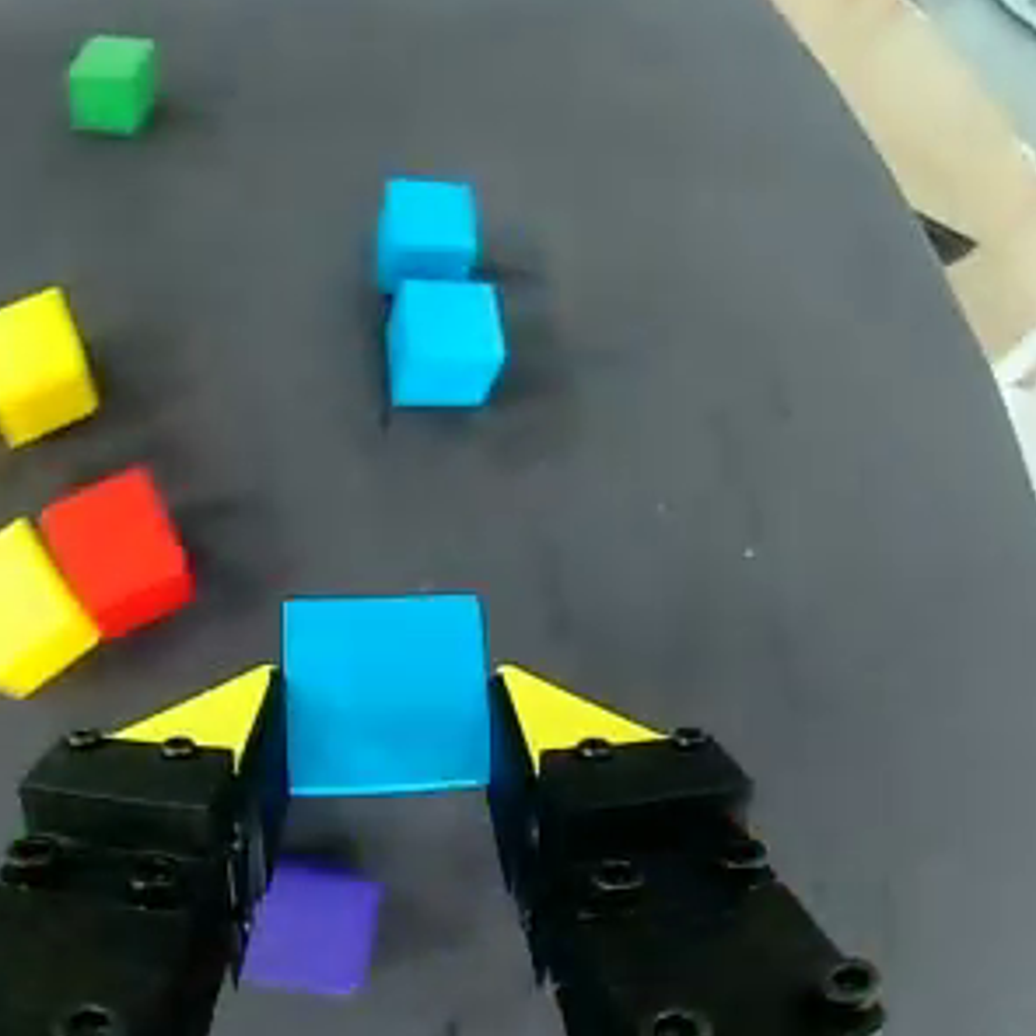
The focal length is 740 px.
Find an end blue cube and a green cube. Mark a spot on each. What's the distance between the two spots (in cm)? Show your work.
End blue cube: pixel (428, 225), depth ≈ 24.4 cm
Green cube: pixel (117, 68), depth ≈ 26.2 cm
Difference in the image plane ≈ 14.8 cm
Depth difference = 26.2 - 24.4 = 1.8 cm
Total distance = √(difference in the image plane² + depth difference²) = √(14.8² + 1.8²) = 14.9 cm
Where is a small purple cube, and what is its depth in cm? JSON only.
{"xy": [316, 915], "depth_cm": 13.4}
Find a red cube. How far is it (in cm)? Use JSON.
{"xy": [117, 547], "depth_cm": 17.0}
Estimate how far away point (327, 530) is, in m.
0.212
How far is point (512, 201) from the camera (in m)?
0.294
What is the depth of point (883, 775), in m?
0.194
